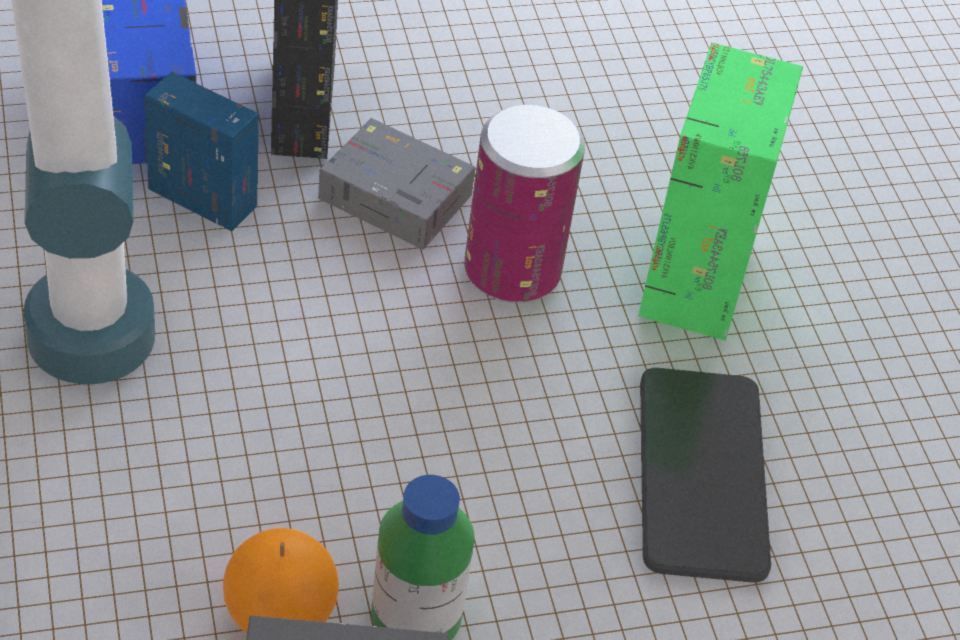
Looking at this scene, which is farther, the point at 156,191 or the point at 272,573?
the point at 156,191

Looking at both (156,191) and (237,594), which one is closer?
(237,594)

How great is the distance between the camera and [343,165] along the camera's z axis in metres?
1.296

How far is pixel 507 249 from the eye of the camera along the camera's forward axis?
1224 mm

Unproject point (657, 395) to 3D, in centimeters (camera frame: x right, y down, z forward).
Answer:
(11.2, 4.8, 121.1)

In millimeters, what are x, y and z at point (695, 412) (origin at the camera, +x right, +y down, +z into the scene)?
(136, 58, 1205)

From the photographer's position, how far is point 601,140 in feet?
4.533

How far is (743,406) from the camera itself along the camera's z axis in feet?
3.976

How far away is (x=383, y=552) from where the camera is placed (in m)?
1.028

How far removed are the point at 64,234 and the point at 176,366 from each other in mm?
142

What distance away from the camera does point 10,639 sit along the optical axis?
1.056 metres

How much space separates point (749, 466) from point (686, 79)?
0.375 meters

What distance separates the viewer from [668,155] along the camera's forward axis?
54.24 inches

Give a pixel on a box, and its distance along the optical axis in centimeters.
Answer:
[202, 150], 124.4 centimeters

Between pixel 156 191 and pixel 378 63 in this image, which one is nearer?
pixel 156 191

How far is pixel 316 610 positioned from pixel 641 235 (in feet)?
1.332

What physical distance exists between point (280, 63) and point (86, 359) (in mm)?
250

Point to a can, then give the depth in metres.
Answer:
(523, 202), 1.192 metres

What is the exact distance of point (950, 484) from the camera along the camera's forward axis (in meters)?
1.196
